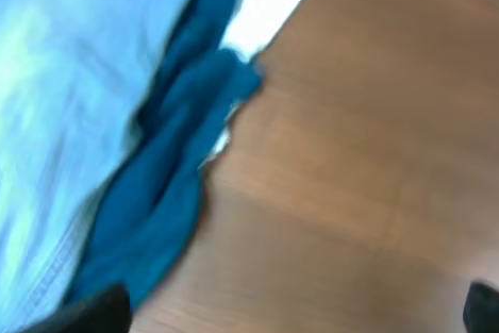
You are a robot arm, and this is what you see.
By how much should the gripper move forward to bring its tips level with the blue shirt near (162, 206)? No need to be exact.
8 inches
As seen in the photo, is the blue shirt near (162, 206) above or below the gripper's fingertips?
above
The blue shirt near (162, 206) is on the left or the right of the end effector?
left
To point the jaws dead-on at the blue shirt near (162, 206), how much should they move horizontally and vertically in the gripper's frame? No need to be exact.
5 inches to the left and 4 inches down
